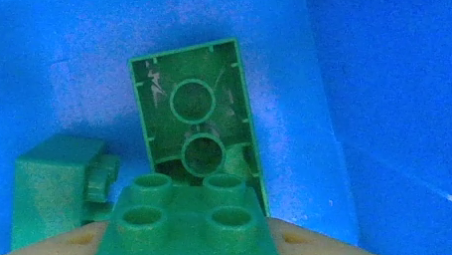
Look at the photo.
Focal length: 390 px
Seen from the gripper's frame, the fingertips reach the green brick seen at (x=190, y=90) by moving 0.2 centimetres right, 2.3 centimetres up and 3.7 centimetres forward.
Measured from the fingertips, the green lego seen at (x=65, y=176) is 3.9 centimetres away.
